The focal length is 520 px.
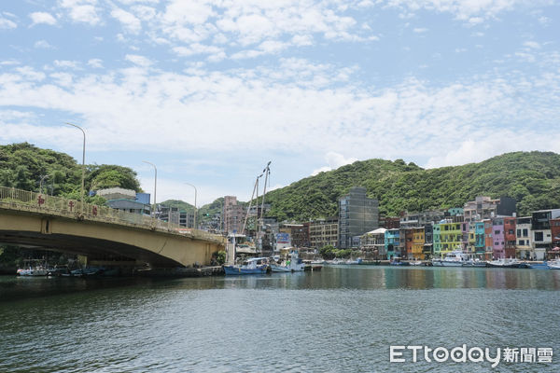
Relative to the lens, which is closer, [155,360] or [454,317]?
[155,360]

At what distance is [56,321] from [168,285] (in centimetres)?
3081

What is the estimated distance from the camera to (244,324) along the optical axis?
3566cm

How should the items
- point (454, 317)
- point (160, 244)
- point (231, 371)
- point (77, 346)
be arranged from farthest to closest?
1. point (160, 244)
2. point (454, 317)
3. point (77, 346)
4. point (231, 371)

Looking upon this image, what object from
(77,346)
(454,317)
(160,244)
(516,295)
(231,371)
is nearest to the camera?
(231,371)

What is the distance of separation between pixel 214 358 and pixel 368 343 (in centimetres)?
912

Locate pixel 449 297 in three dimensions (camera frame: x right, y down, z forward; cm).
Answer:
(1786, 1166, 5475)

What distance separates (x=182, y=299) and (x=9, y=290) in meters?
23.7

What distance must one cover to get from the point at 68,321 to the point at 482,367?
27044 mm

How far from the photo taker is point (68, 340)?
96.3 ft

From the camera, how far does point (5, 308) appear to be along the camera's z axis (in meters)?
43.1

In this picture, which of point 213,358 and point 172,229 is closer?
point 213,358

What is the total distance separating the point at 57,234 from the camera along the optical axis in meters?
54.4

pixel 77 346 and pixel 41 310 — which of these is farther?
pixel 41 310

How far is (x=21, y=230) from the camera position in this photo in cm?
4753

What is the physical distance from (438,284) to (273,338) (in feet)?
159

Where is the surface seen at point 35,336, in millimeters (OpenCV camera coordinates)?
(-14400, 8804, 30516)

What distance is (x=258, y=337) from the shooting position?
103ft

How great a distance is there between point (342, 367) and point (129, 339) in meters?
12.9

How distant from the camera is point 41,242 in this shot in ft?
223

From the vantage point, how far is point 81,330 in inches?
1281

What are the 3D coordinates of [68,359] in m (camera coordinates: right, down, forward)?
(-10.23, 8.38, 25.12)

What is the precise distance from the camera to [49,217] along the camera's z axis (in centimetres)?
5016
